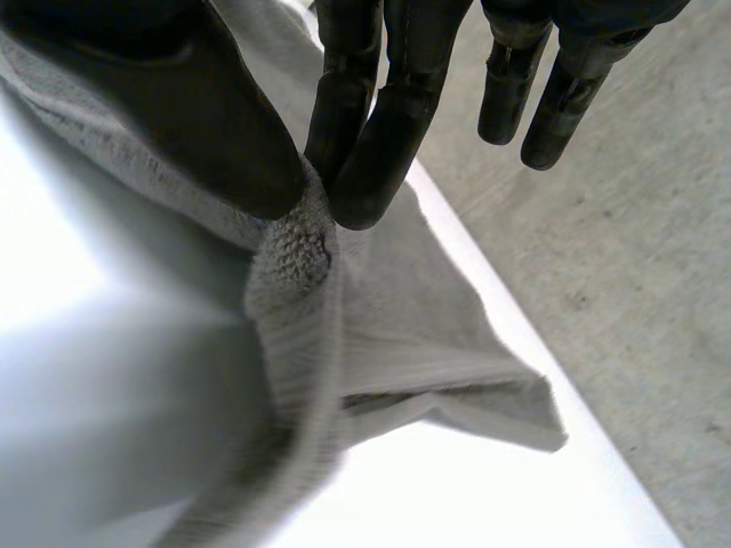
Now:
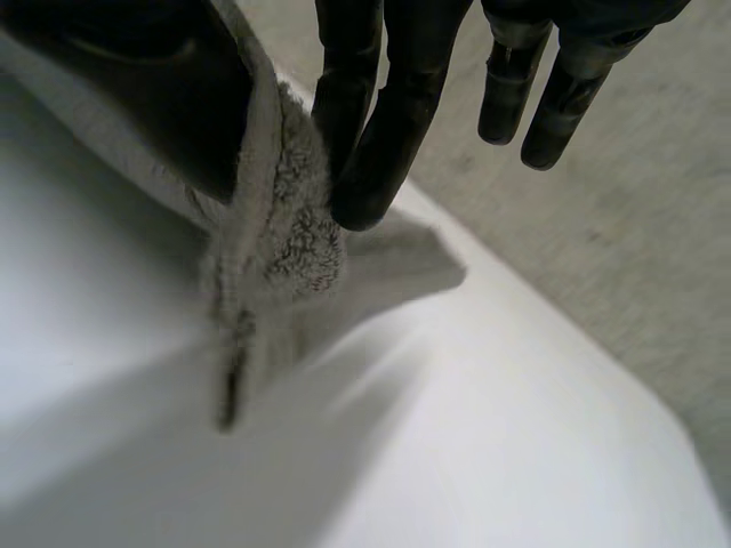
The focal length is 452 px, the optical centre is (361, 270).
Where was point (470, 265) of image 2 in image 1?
[561, 419]
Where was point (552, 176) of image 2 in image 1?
[676, 346]
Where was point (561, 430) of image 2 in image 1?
out of view
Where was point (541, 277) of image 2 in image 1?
[636, 450]
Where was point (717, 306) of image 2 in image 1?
out of view
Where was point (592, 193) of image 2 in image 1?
[721, 380]
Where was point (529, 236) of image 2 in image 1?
[633, 401]
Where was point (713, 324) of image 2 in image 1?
out of view
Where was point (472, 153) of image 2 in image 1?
[590, 294]
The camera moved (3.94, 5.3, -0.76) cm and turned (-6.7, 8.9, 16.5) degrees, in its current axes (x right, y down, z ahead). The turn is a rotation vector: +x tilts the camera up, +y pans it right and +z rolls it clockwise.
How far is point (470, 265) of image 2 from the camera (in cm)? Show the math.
Same point in image 1: (561, 419)
Lens distortion: small
With the camera's turn undone = (561, 419) rotated by (6.7, -8.9, -16.5) degrees = (503, 309)
Parallax in y = 309 - 265 = 44 px
Pixels from centre = 309 - 270 = 39 px
Depth = (focal length × move down - pixels from centre × move ahead) / parallax = (452 × 5.3 - 39 × (-0.76)) / 44 = (2395.6 - (-29.64)) / 44 = 2425.24 / 44 = 55.1 cm
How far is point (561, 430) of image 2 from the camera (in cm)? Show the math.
Same point in image 1: out of view, so can't triangulate
Depth by eye ≈ 35.7 cm
